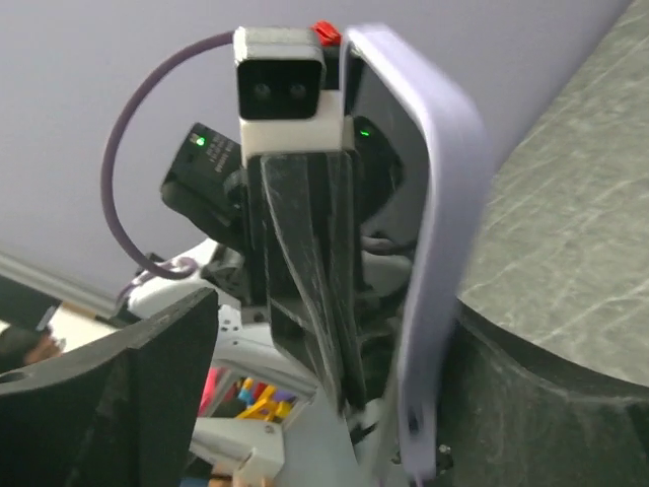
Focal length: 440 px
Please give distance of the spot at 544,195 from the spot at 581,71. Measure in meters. 0.240
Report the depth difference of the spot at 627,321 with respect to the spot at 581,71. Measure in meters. -0.256
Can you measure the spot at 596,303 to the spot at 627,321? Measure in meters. 0.042
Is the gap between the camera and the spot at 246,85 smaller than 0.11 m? No.
